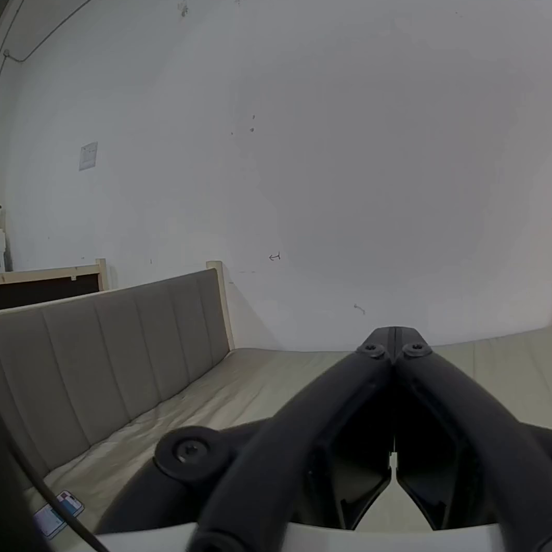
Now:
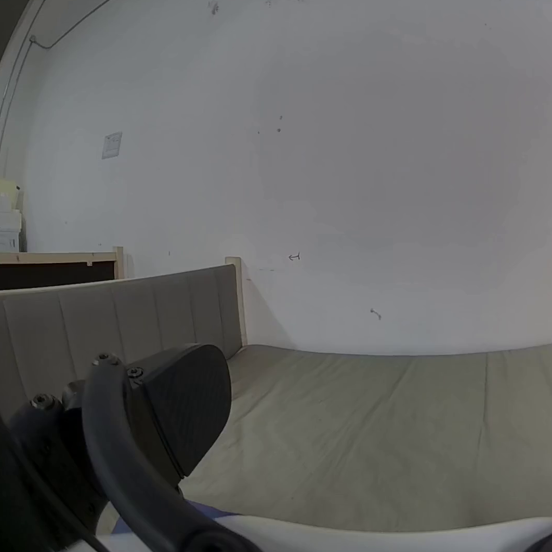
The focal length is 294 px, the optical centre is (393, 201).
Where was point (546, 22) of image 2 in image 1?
[517, 8]
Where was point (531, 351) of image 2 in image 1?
[518, 337]
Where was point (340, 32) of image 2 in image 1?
[310, 27]
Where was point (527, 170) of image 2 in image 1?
[503, 156]
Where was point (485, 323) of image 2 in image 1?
[470, 312]
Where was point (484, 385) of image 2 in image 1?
[472, 374]
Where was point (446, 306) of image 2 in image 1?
[429, 298]
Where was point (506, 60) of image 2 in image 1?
[478, 47]
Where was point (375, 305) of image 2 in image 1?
[358, 300]
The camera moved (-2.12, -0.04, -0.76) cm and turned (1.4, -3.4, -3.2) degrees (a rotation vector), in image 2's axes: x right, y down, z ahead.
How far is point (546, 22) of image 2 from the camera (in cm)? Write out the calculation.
Match in image 1: (517, 8)
Lens distortion: too large to triangulate
Depth by eye ≈ 118.3 cm
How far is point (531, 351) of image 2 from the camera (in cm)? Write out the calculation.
Match in image 1: (518, 337)
Lens distortion: too large to triangulate
Depth by eye ≈ 99.4 cm
